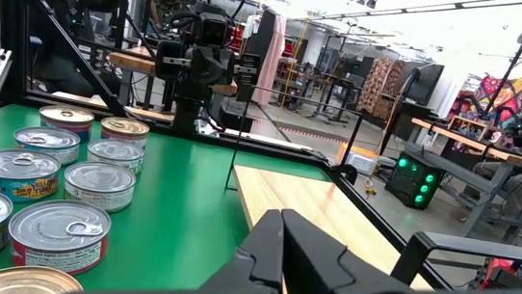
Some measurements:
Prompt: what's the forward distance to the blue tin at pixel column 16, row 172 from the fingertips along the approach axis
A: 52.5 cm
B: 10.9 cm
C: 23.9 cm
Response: C

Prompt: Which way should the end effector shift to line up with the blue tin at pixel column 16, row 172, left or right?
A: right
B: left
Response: B

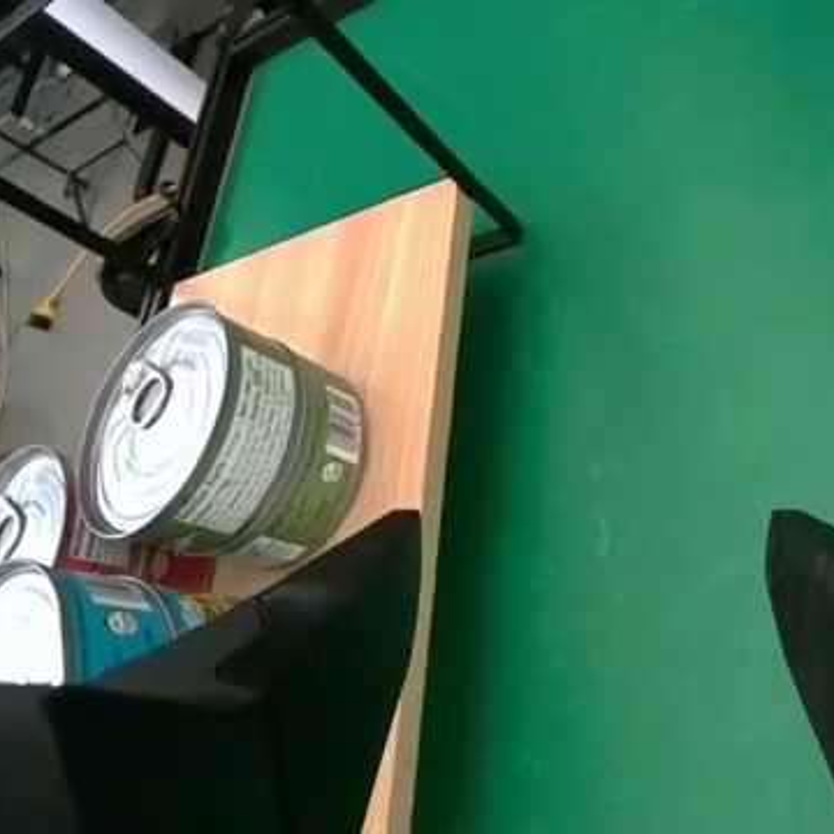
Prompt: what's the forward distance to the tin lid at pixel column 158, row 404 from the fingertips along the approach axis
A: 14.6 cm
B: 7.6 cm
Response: A

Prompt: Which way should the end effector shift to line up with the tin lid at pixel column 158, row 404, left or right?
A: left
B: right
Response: A

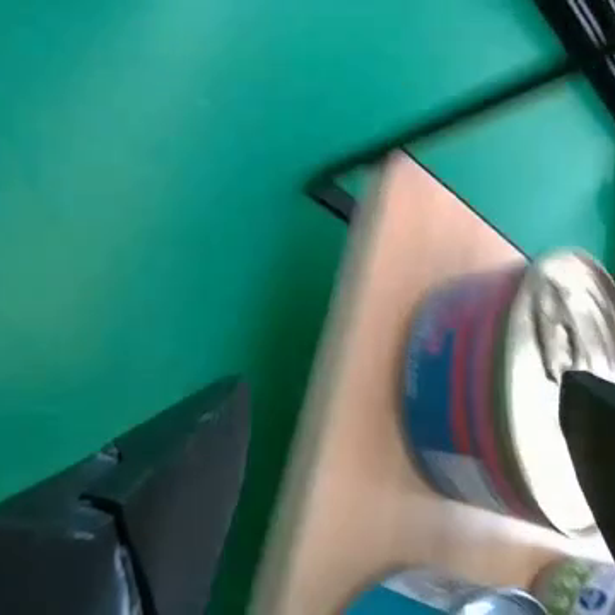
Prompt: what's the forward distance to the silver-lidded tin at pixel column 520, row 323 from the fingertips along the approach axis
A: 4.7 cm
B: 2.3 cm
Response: A

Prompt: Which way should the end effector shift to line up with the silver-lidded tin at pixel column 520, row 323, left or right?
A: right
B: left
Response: A

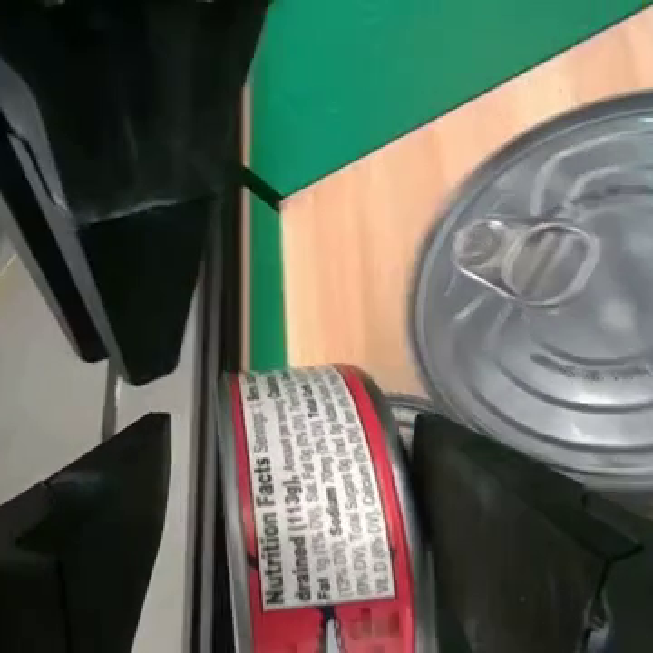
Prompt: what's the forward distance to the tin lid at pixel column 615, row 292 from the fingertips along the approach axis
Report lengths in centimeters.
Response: 1.6 cm.

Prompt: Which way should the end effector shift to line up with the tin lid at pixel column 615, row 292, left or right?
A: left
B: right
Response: B

